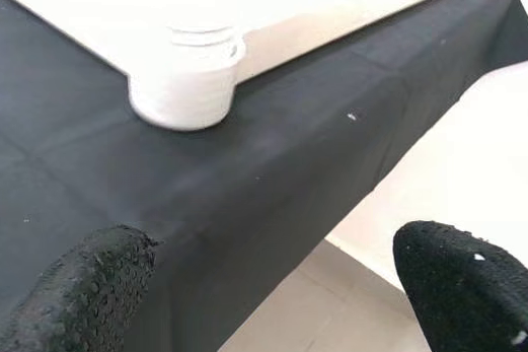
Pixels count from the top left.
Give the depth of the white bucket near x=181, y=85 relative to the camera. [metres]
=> 0.197m.
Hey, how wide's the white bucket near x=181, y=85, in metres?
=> Something like 0.048m.
